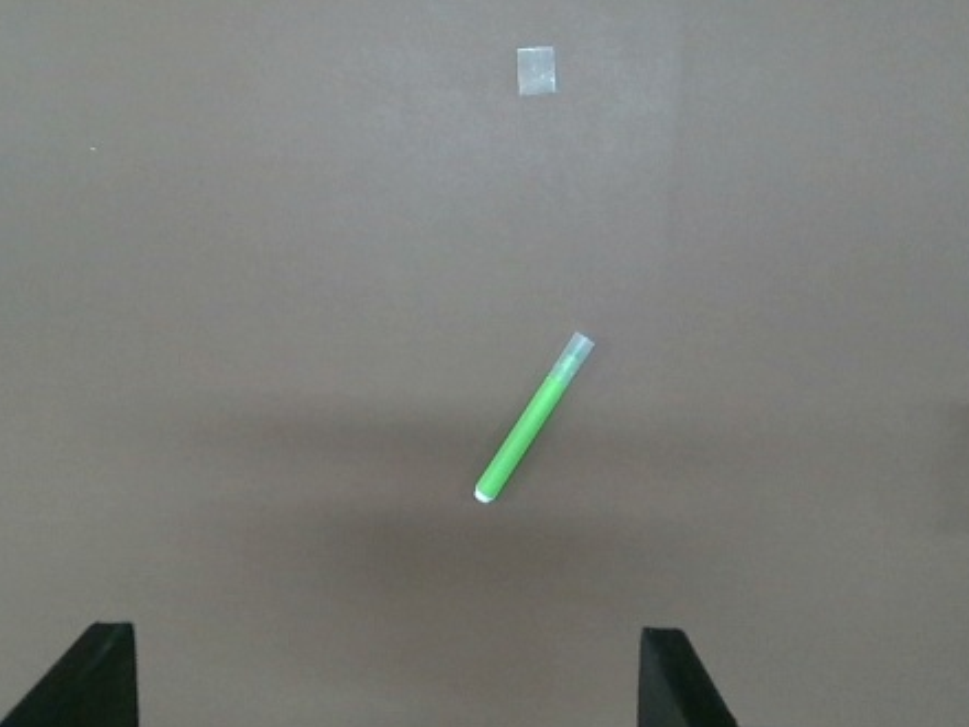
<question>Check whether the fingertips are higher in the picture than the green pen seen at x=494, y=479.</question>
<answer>No.</answer>
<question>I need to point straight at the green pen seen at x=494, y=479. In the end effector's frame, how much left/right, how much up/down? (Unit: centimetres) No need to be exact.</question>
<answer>Right by 4 centimetres, down by 8 centimetres.</answer>
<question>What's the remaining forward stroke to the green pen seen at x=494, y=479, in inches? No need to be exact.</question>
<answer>Around 16 inches.</answer>
